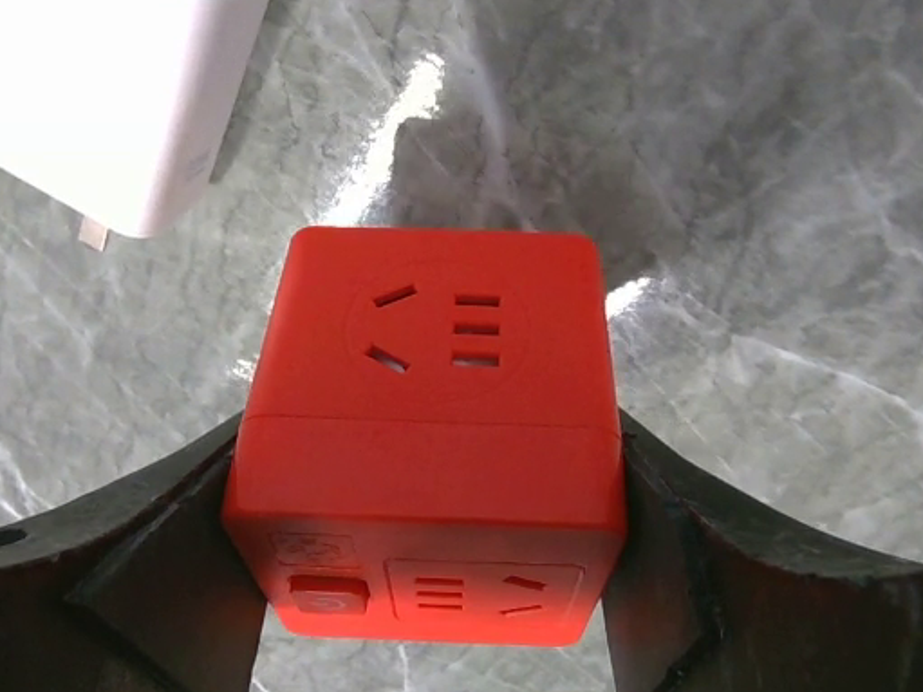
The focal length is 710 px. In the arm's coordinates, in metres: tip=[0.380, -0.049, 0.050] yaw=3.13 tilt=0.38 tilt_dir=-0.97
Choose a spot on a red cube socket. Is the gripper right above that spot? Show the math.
Red cube socket: at (427, 420)
Where the gripper would land: (436, 413)
Error right in the image ≈ 0.009 m
Error up in the image ≈ 0.025 m
Image right, in the arm's axes = (cos(yaw), sin(yaw)) = (cos(3.13), sin(3.13)) = (-1.000, 0.012)
Image up, in the arm's axes = (-sin(yaw), cos(yaw)) = (-0.012, -1.000)
Move = error right · image right + error up · image up = 0.009 · (-1.000, 0.012) + 0.025 · (-0.012, -1.000) = (-0.009, -0.025) m
New position = tip + move = (0.380, -0.049) + (-0.009, -0.025) = (0.371, -0.074) m
Distance to move = √((-0.009)² + (-0.025)²) = 0.027 m
Lined up (within 0.02 m)? 0.027 ≥ 0.02, so no
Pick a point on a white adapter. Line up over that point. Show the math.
White adapter: at (87, 58)
Where the gripper would land: (436, 413)
Error right in the image ≈ -0.066 m
Error up in the image ≈ 0.067 m
Image right, in the arm's axes = (cos(yaw), sin(yaw)) = (cos(3.13), sin(3.13)) = (-1.000, 0.012)
Image up, in the arm's axes = (-sin(yaw), cos(yaw)) = (-0.012, -1.000)
Move = error right · image right + error up · image up = -0.066 · (-1.000, 0.012) + 0.067 · (-0.012, -1.000) = (0.065, -0.068) m
New position = tip + move = (0.380, -0.049) + (0.065, -0.068) = (0.445, -0.117) m
Distance to move = √(0.065² + (-0.068)²) = 0.094 m
Lined up to begin with (within 0.02 m)? 0.094 ≥ 0.02, so no
